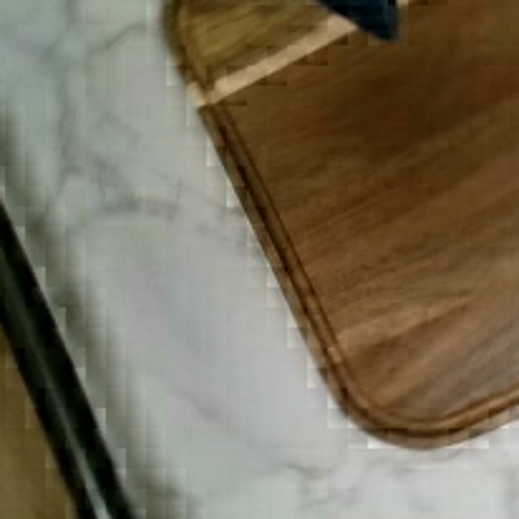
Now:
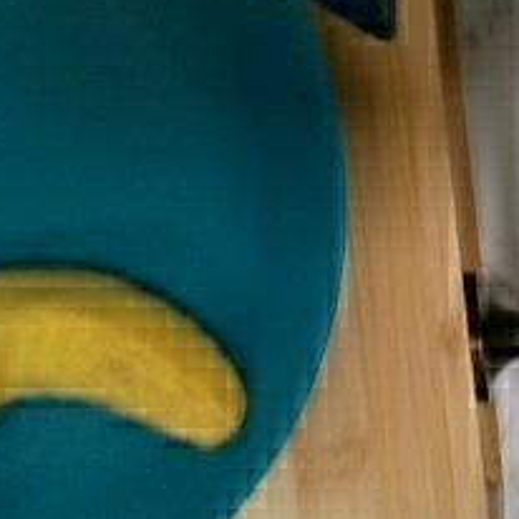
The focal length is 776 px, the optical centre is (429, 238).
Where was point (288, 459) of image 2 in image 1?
out of view
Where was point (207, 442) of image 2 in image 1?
out of view
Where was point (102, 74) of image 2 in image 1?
out of view
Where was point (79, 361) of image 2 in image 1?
out of view
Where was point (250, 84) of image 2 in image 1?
out of view
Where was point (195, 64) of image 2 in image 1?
out of view
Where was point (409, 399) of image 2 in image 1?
out of view
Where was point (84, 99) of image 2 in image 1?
out of view
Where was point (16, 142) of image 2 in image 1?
out of view
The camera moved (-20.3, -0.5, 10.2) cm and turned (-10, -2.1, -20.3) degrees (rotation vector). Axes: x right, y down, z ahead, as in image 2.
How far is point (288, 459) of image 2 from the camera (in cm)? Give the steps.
Match in image 1: out of view, so can't triangulate
Depth ≈ 21.9 cm
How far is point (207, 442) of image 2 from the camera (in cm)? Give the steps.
Match in image 1: out of view, so can't triangulate
Depth ≈ 19.6 cm
